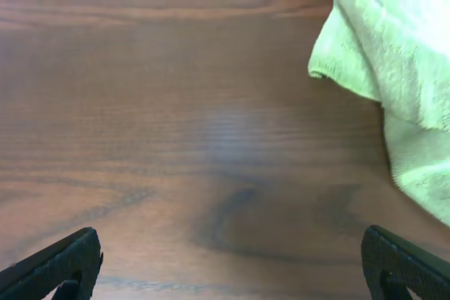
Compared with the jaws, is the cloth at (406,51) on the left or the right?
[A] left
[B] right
B

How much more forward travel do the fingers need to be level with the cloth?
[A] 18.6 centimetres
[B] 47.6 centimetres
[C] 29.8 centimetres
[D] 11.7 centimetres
D

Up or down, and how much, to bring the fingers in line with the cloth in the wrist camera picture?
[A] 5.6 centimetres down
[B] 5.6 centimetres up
B

